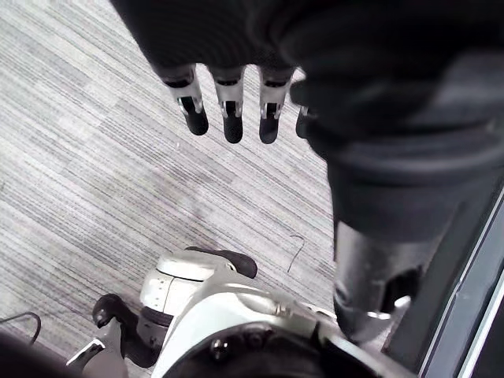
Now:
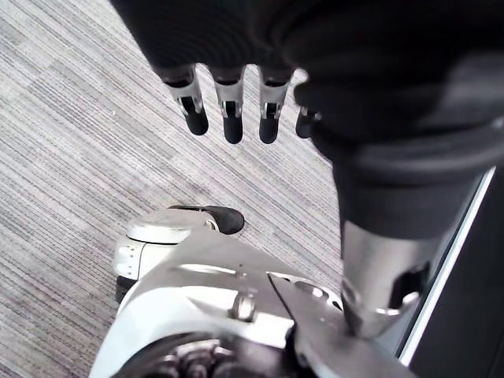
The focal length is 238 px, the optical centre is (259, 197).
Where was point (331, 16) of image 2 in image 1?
on the gripper
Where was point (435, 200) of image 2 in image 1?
on the gripper
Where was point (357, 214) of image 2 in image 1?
on the gripper
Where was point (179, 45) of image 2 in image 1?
on the gripper
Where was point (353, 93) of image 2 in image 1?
on the gripper
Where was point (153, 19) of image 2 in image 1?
on the gripper
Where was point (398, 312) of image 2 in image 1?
on the gripper
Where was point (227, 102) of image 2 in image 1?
on the gripper
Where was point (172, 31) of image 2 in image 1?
on the gripper
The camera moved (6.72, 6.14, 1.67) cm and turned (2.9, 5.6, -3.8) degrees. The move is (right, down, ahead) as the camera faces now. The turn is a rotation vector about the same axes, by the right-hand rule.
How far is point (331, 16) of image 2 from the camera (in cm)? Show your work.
Same point in image 1: it moves with the camera, so can't triangulate
Depth by eye: about 4.7 cm
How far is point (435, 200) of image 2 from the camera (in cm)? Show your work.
Same point in image 1: it moves with the camera, so can't triangulate
Depth by eye: about 5.3 cm
